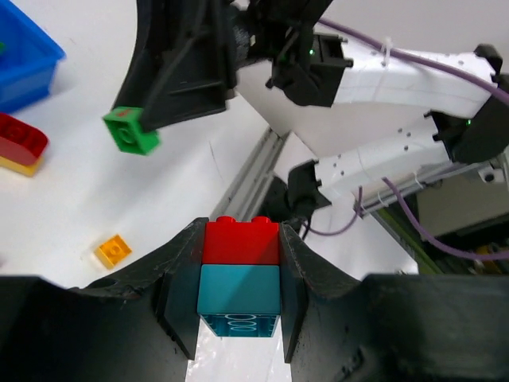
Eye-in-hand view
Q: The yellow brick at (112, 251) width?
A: About 0.036 m.
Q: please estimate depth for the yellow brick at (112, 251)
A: About 0.399 m.
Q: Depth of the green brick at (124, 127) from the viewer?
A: About 0.230 m.
